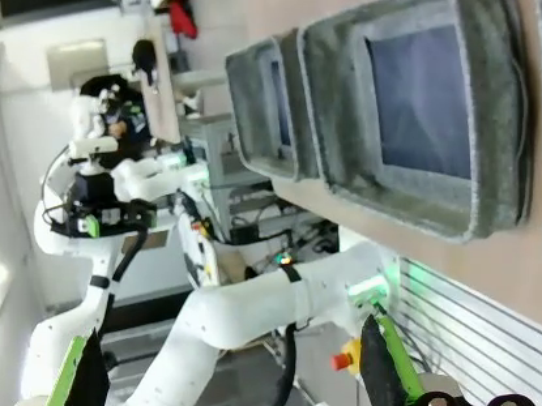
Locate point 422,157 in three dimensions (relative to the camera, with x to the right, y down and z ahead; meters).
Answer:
(0.175, -0.053, 0.531)

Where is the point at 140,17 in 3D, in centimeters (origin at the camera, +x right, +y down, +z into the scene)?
(-151.9, -223.5, 526.7)

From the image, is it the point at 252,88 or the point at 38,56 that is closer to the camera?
the point at 252,88

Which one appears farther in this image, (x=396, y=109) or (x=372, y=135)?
(x=372, y=135)

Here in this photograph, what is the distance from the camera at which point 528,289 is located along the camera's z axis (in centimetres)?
41.0

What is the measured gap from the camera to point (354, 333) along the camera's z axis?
0.97 m

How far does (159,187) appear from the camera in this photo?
2.30 metres

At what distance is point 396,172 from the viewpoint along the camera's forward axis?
1.914 ft

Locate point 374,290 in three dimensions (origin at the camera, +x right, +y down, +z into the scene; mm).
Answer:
(207, 172, 923)

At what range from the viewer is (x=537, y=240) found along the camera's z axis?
39.1 cm

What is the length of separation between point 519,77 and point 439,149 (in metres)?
0.15

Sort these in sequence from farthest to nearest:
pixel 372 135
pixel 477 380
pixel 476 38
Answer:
pixel 477 380
pixel 372 135
pixel 476 38

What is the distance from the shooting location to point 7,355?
10.967ft

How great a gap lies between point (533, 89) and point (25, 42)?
18.814 ft

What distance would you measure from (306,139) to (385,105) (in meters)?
0.14

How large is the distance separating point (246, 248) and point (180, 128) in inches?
32.22

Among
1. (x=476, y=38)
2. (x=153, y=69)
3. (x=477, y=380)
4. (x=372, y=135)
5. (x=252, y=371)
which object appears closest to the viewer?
(x=476, y=38)

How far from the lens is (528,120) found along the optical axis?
370 mm

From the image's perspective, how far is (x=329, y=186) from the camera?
2.024 feet

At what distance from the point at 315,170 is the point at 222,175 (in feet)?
5.30

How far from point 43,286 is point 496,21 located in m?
5.46

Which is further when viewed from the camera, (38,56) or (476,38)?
(38,56)

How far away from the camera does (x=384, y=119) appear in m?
0.58
